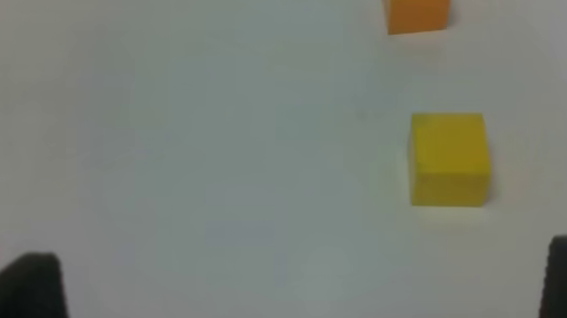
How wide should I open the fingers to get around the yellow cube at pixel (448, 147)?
1.6 inches

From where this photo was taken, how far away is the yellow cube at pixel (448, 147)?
Looks like 13.7 inches.

